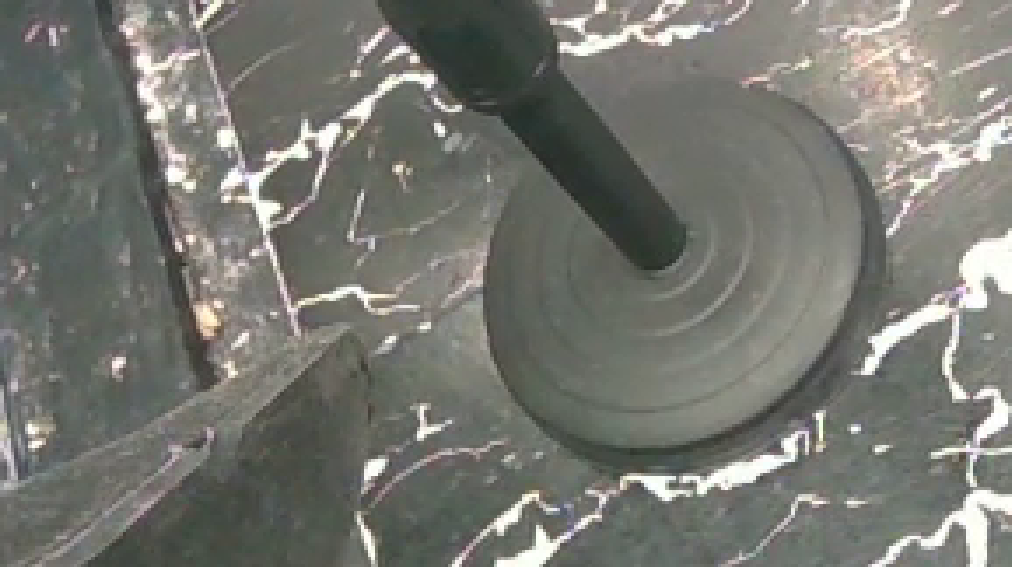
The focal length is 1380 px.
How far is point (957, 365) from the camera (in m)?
0.335
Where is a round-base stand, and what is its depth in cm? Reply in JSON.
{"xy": [663, 369], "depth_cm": 34.4}
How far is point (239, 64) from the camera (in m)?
0.464
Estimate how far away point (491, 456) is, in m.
0.365
